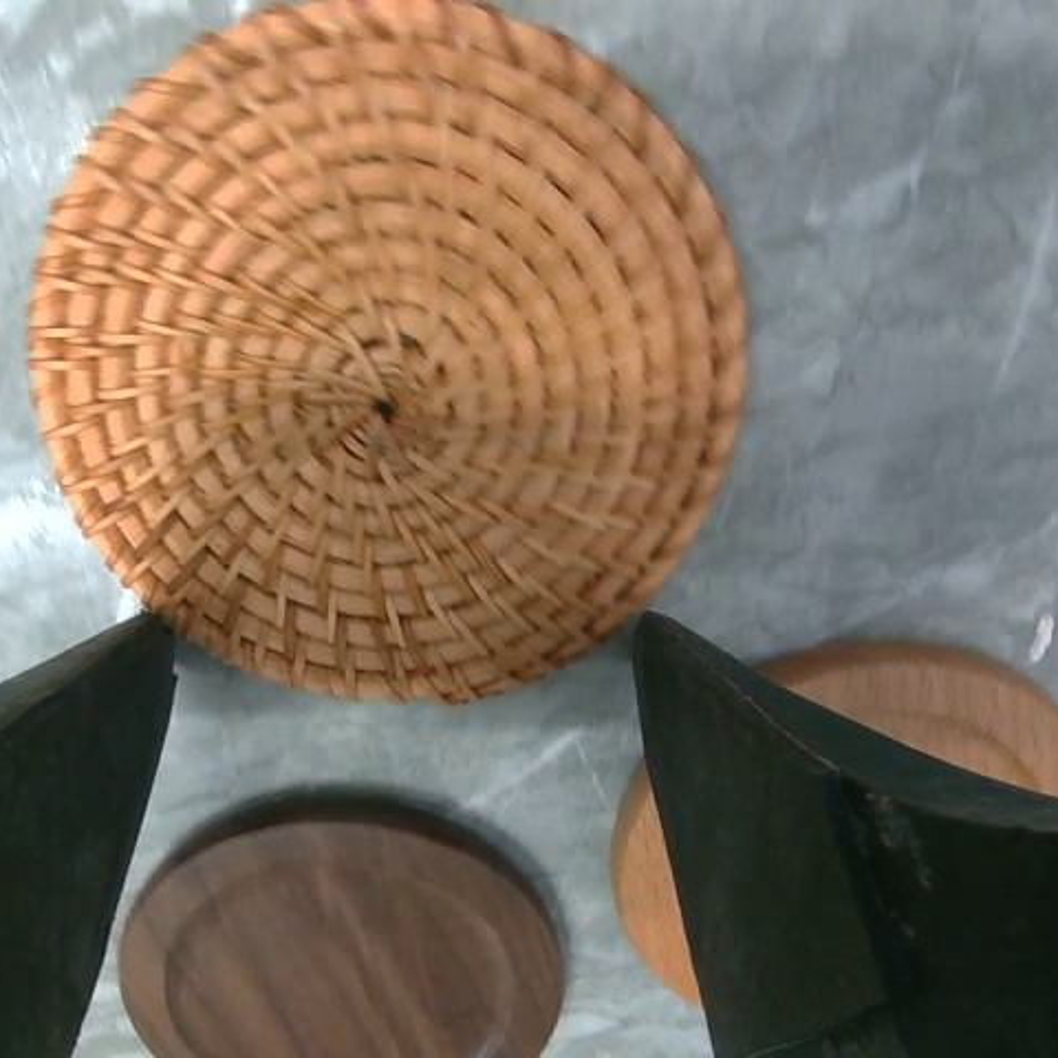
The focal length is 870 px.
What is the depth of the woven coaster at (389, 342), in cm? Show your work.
Physical span: about 10.6 cm
Edge pixels: (29, 351), (746, 351)
Apparent span = 746 - 29 = 717 px
Distance = focal length * physical span / apparent span = 870 * 10.6 / 717 = 12.9 cm
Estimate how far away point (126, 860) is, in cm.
12.5
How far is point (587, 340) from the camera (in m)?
0.126
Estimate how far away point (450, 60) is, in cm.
11.3
